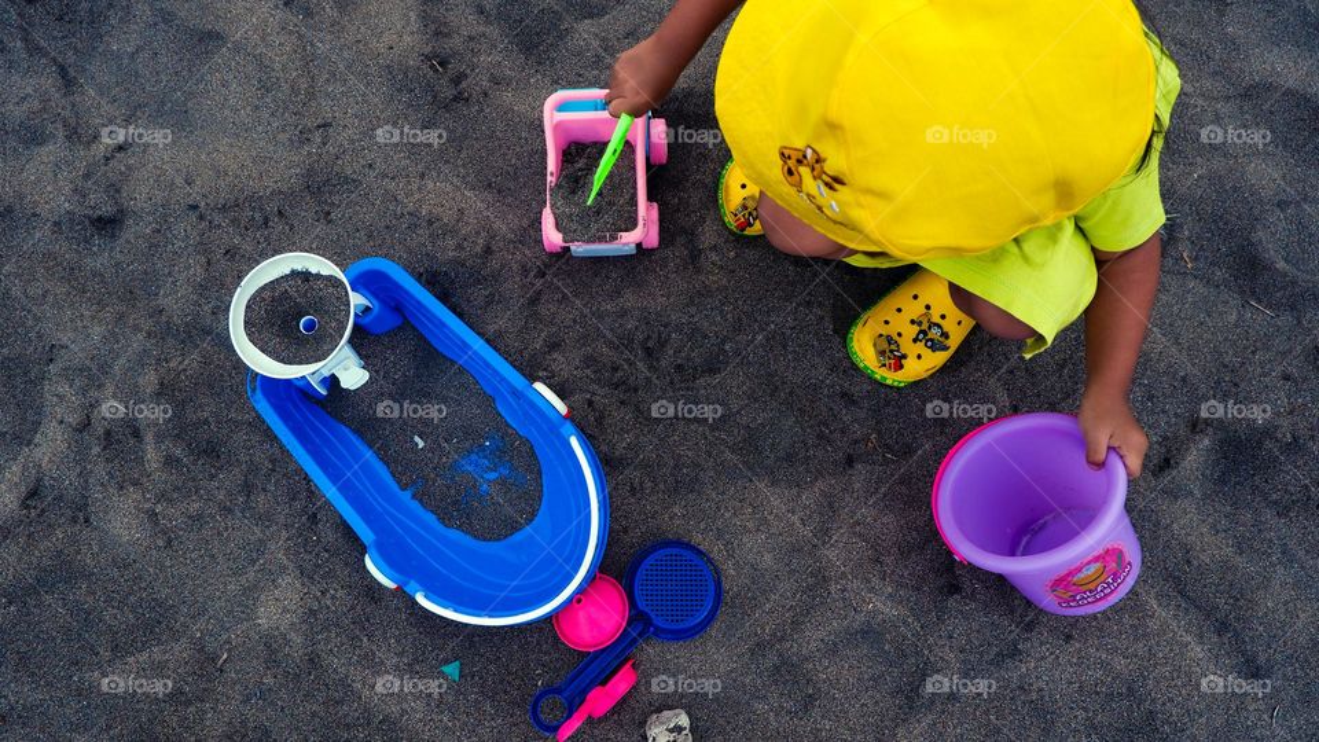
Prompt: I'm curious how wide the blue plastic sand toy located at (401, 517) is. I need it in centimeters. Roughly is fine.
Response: 24 cm.

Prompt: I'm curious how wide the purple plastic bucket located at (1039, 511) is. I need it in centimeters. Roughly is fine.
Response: 20 cm.

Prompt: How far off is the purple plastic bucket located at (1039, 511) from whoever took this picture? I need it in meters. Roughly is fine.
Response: 0.96 m.

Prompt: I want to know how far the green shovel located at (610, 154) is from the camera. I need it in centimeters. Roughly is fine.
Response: 85 cm.

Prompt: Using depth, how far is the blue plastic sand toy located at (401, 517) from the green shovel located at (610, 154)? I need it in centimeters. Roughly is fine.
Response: 41 cm.

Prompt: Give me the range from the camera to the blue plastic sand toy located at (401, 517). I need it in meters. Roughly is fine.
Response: 0.99 m.

